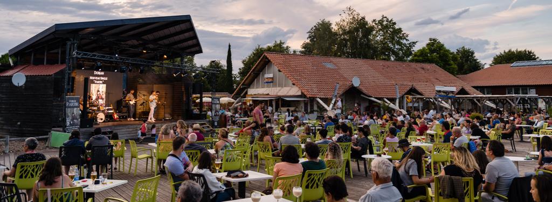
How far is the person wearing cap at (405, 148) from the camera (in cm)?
627.7
